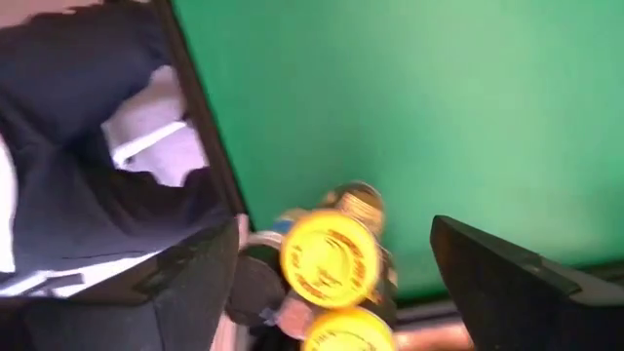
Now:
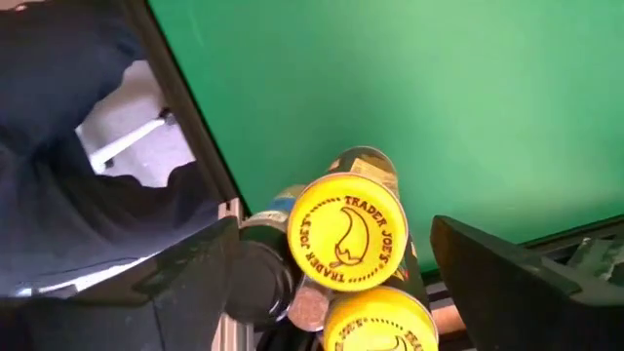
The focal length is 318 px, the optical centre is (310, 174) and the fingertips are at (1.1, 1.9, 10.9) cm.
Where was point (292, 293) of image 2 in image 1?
[280, 303]
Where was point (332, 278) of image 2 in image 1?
[315, 295]
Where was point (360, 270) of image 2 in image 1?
[338, 291]
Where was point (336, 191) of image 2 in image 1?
[323, 225]
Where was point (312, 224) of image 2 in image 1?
[302, 249]
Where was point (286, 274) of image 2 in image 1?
[277, 286]
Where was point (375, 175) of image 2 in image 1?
[361, 210]
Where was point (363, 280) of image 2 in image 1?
[339, 299]
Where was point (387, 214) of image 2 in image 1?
[363, 249]
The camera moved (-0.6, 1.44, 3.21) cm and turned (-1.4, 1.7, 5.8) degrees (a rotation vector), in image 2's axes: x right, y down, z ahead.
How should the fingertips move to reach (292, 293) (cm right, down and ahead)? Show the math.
In image 1: (280, 303)
Lens distortion: small
With the camera's turn undone = (280, 303) rotated by (1.4, -1.7, -5.8) degrees = (284, 297)
Shift in x = 284 - 292 = -8 px, too small to triangulate
Estimated depth ≈ 14.6 cm
Right of the camera = (x - centre x) * depth / focal length = (292 - 310) * 14.6 / 318 = -0.8 cm
Down from the camera = (y - centre y) * depth / focal length = (293 - 174) * 14.6 / 318 = 5.5 cm
From the fingertips = (right, down, depth) - fingertips = (-0.8, 5.5, 14.6) - (1.1, 1.9, 10.9) = (-1.9, 3.6, 3.7) cm
Would closing now pinch that exact spot? no
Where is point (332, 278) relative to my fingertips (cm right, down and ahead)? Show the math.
In image 1: (315, 295)
Lens distortion: small
With the camera's turn undone = (315, 295) rotated by (1.4, -1.7, -5.8) degrees = (317, 285)
Shift in x = 317 - 332 = -15 px
Pixels from centre = 317 - 310 = 7 px
Depth = (focal length * move right - pixels from centre * move ahead) / shift = (318 * (-0.6) - 7 * 3.21) / (-15) = (-190.8 - 22.47) / (-15) = -213.27 / (-15) = 14.2 cm
Right of the camera = (x - centre x) * depth / focal length = (332 - 310) * 14.2 / 318 = 1.0 cm
Down from the camera = (y - centre y) * depth / focal length = (278 - 174) * 14.2 / 318 = 4.6 cm
From the fingertips = (right, down, depth) - fingertips = (1.0, 4.6, 14.2) - (1.1, 1.9, 10.9) = (-0.1, 2.7, 3.3) cm
Would closing now pinch that exact spot? no
